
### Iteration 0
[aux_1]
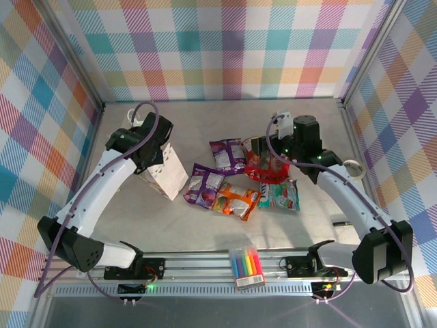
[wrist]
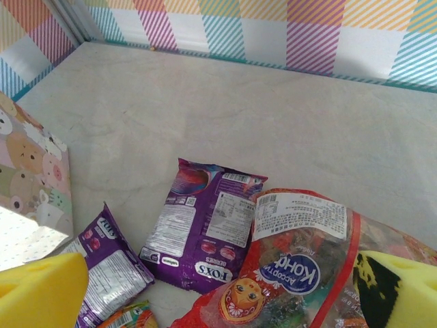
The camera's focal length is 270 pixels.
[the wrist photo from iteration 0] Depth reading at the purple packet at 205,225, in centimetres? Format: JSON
{"result_cm": 33.0}

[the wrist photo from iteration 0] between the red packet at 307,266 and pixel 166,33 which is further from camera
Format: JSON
{"result": "pixel 166,33"}


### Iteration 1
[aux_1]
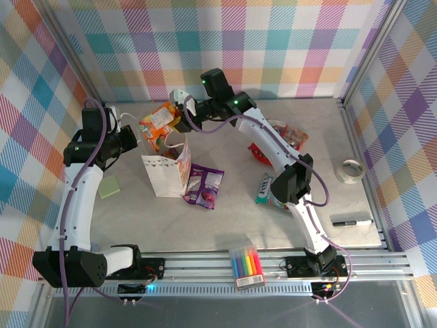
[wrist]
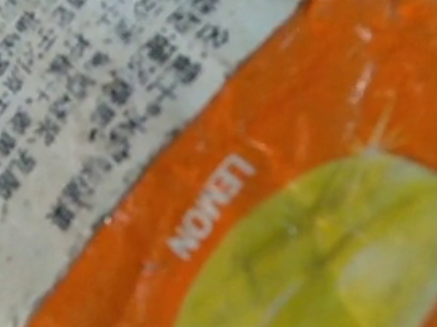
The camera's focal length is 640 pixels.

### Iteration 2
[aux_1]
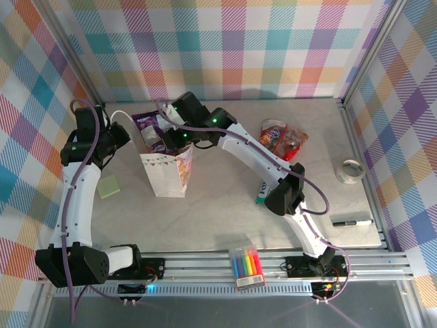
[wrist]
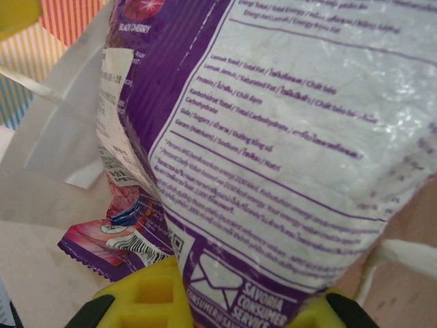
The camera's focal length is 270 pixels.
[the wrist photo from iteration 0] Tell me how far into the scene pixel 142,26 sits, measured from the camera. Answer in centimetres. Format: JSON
{"result_cm": 63.4}

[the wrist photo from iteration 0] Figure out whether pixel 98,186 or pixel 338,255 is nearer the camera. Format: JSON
{"result": "pixel 338,255"}

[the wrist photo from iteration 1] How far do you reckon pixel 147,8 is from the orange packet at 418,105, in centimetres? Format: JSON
{"result_cm": 2.4}

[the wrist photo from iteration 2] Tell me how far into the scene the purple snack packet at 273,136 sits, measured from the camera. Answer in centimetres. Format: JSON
{"result_cm": 4.9}

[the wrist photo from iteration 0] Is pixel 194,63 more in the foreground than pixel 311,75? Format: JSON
{"result": false}

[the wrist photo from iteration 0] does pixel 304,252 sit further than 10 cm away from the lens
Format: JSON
{"result": true}

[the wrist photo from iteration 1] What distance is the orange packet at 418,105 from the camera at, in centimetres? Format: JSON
{"result_cm": 5.3}

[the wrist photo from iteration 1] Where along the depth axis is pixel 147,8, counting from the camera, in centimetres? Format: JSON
{"result_cm": 5.6}

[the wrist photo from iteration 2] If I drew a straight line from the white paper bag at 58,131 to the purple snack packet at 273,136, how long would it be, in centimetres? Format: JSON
{"result_cm": 12.9}

